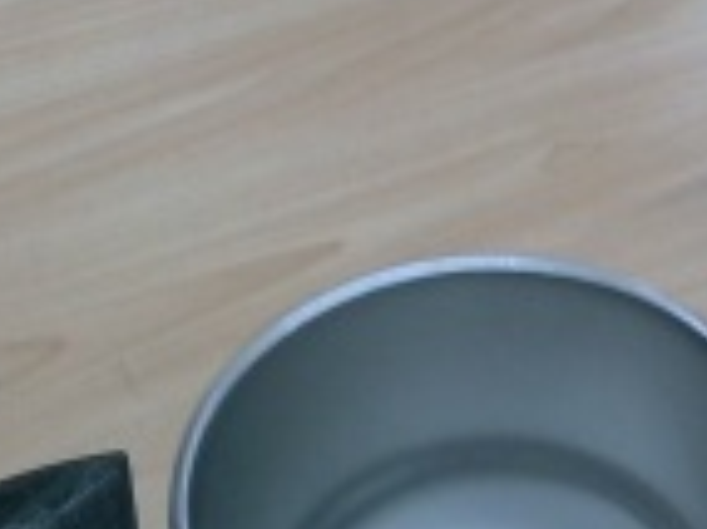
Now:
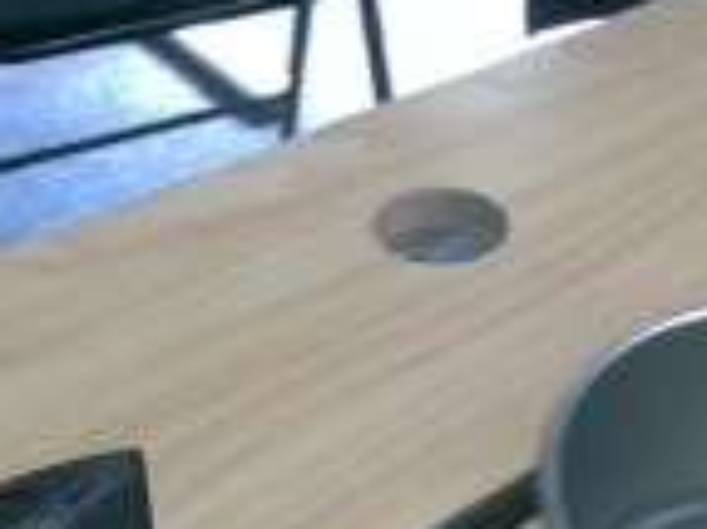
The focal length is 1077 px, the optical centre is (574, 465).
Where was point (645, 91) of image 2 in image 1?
out of view
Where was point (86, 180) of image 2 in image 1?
out of view
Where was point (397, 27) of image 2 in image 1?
out of view
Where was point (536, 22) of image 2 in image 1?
out of view
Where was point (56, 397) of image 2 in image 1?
out of view
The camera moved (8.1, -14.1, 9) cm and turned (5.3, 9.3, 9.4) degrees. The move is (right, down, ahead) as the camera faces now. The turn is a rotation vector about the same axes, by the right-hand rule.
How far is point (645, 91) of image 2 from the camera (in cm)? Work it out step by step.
Same point in image 1: out of view, so can't triangulate
Estimated depth ~ 47.7 cm
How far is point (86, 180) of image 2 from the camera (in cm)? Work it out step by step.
Same point in image 1: out of view, so can't triangulate
Estimated depth ~ 142.2 cm
